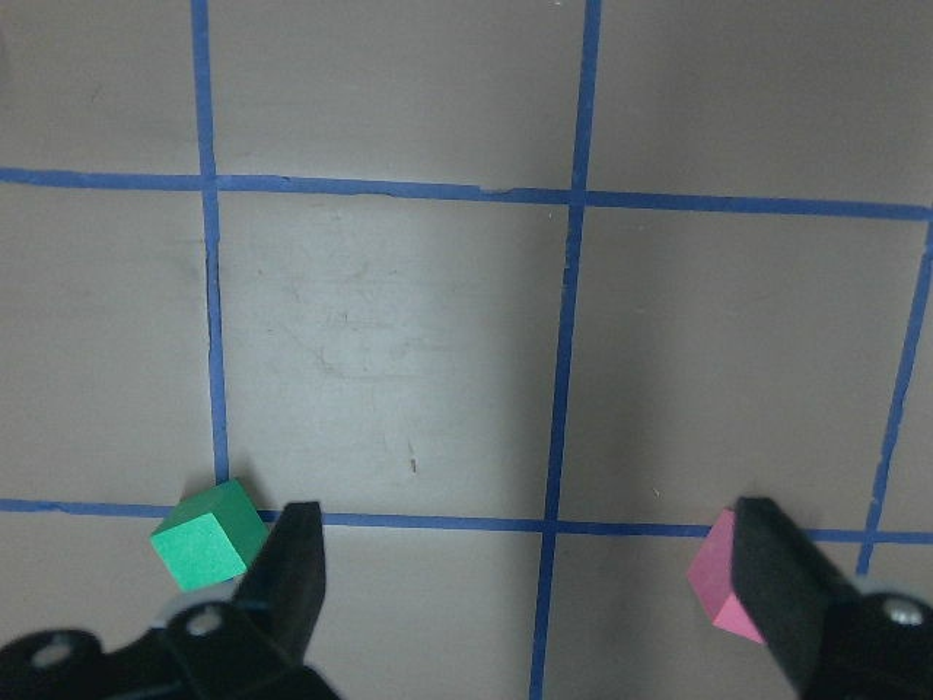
**If the arm carries something sideways from the green cube at (209, 540) to the pink cube at (710, 569), which direction does it move across the picture, right or left?**
right

**If this photo were rotated 180 degrees, would the pink cube at (710, 569) end up to the left or right of the green cube at (209, 540)?**
left

